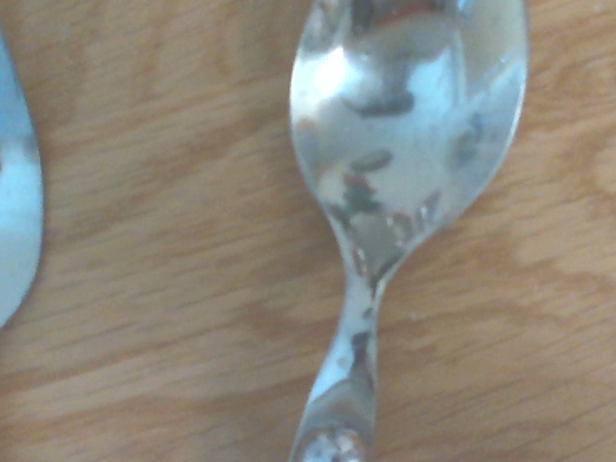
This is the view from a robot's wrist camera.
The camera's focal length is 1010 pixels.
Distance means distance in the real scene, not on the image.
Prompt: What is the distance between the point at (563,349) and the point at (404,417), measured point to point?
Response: 0.027 m

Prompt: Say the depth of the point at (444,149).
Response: 0.147 m

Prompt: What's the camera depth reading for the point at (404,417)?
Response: 0.161 m

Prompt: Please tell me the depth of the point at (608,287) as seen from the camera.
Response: 0.162 m

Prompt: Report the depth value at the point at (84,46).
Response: 0.161 m

